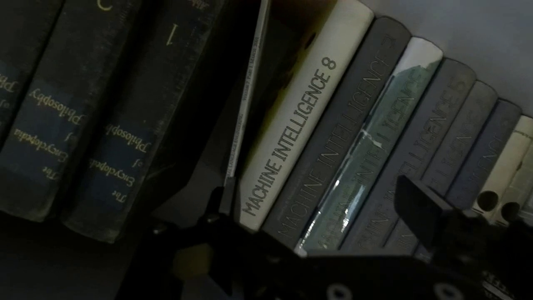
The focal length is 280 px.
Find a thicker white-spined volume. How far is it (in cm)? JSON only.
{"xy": [308, 112], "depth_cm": 28.7}
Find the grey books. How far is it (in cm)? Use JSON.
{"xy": [417, 137], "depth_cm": 29.1}
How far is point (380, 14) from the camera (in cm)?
27.9
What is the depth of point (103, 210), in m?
0.208
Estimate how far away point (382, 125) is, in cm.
28.5
